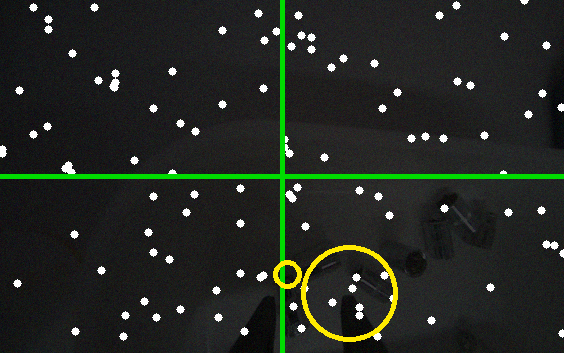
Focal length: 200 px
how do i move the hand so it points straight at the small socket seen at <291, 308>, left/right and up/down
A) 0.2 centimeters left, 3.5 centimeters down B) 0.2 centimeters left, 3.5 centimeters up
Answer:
A
